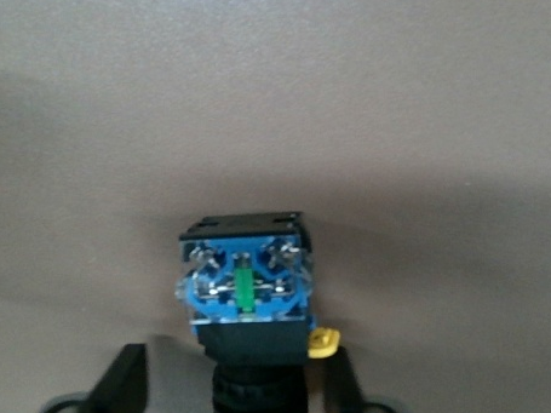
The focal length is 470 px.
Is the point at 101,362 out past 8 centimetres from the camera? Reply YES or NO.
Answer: YES
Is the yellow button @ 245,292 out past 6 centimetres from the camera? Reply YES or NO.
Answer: YES
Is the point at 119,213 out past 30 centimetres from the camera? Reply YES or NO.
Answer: NO
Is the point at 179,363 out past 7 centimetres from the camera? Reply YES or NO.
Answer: YES
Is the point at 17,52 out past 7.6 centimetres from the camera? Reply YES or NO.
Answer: YES
